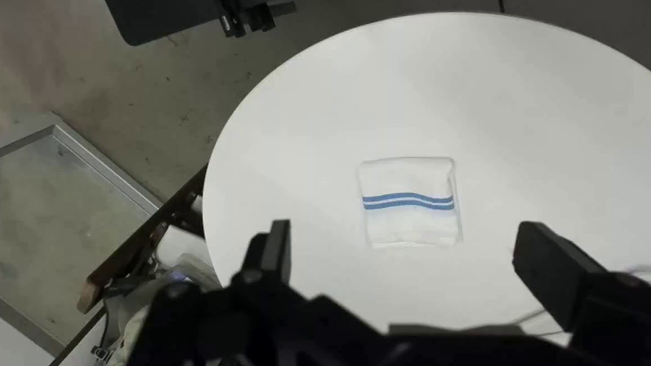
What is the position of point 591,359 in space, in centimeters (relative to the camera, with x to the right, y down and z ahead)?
(5.1, 3.4, 7.8)

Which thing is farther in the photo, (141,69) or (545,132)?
(141,69)

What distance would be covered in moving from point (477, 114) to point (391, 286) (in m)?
0.39

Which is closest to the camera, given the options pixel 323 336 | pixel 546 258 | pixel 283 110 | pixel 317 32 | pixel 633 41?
pixel 323 336

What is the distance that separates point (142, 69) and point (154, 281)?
865 mm

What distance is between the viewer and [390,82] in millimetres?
620

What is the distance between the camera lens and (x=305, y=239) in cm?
81.9

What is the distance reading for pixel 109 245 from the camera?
1987mm

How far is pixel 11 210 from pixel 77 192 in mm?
267

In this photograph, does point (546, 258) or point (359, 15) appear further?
point (359, 15)

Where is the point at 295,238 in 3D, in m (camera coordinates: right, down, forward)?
(-0.060, 0.112, 0.825)

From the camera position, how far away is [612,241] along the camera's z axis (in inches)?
25.52

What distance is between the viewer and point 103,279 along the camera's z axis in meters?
1.15

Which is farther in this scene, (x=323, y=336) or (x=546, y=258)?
(x=546, y=258)

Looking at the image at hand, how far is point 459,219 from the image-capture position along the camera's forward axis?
70.6cm

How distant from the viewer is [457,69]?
58.6 cm

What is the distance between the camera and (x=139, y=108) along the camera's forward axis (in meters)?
1.70

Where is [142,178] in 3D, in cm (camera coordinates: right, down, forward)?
(-84.3, -2.0, 189.3)

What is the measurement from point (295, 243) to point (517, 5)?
0.91m

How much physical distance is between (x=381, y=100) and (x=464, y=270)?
355 millimetres

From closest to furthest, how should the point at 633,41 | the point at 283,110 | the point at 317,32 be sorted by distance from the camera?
the point at 283,110 → the point at 633,41 → the point at 317,32

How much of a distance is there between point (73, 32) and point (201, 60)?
54.8cm

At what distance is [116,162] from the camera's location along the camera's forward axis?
1.89m
